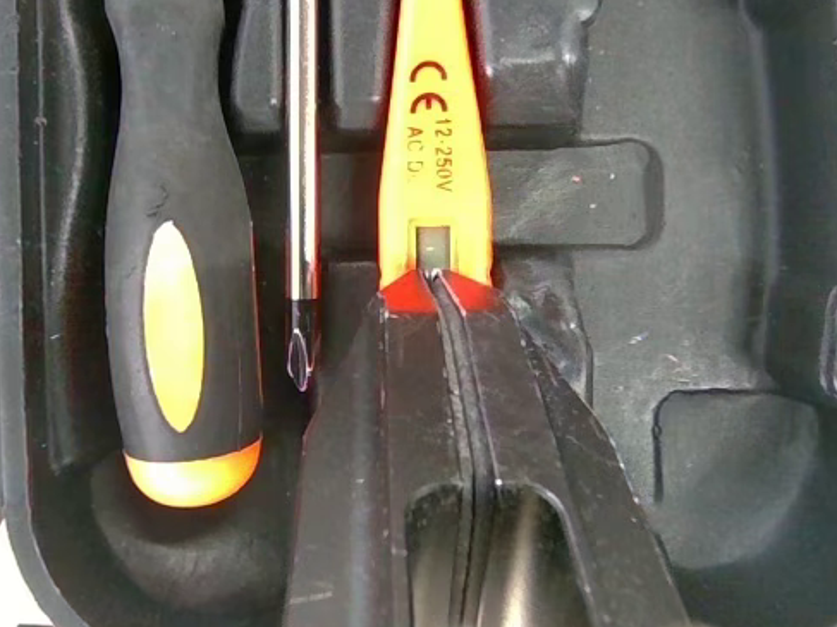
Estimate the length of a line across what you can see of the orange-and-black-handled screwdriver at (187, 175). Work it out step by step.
Actual size ≈ 2.0 cm
Edge pixels: (112, 179), (239, 173)
Size in the image = sqrt((239 - 112)^2 + (179 - 173)^2) = 127 px
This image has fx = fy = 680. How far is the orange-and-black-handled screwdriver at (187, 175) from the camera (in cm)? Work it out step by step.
Depth = focal length * actual size / size in the image = 680 * 2.0 / 127 = 10.7 cm
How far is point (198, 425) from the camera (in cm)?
10.4
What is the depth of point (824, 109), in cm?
10.9
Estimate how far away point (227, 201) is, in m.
0.107
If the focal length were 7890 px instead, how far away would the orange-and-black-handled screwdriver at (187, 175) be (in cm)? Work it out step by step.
Depth = focal length * actual size / size in the image = 7890 * 2.0 / 127 = 124.3 cm
